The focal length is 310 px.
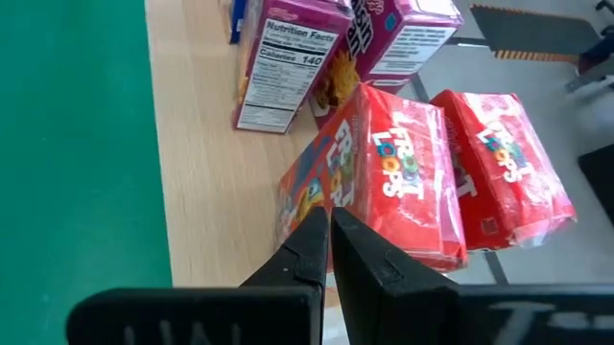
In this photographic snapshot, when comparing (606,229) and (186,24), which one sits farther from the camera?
(606,229)

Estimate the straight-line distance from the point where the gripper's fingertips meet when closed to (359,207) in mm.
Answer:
11

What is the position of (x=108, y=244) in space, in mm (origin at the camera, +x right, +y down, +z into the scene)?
(-197, 74, 310)

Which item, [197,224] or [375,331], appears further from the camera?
[197,224]

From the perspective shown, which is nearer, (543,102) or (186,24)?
(186,24)

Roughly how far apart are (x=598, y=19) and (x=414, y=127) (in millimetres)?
3891

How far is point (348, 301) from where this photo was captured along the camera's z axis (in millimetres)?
81

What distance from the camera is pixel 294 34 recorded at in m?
0.15

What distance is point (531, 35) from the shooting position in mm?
2304

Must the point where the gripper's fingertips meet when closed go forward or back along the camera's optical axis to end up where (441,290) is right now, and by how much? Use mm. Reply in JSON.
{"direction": "back", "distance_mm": 71}

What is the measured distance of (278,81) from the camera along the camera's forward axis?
0.599ft

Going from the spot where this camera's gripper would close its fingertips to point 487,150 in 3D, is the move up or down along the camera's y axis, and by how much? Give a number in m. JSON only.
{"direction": "up", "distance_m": 0.027}

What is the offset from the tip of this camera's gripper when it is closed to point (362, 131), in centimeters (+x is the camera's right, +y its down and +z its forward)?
(1.2, -3.4, 1.3)

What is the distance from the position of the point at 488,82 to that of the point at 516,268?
1.12 m

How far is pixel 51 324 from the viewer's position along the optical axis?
0.27m

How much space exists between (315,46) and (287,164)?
0.338 feet

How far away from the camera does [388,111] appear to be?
0.13 m

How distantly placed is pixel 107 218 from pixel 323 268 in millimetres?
328

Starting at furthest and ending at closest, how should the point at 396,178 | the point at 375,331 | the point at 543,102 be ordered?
the point at 543,102 > the point at 396,178 > the point at 375,331

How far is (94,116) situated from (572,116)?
8.789 feet

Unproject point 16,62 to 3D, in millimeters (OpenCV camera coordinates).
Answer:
(-325, -122, 349)

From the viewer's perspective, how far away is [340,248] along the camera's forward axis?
0.09 meters

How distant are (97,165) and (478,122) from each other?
1.183ft

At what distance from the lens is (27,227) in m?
0.29

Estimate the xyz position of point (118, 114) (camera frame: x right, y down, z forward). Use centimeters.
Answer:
(-21.8, -6.6, 36.3)

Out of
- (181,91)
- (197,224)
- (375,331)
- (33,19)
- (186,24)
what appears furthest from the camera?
(33,19)

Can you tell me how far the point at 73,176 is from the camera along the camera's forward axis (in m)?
0.32
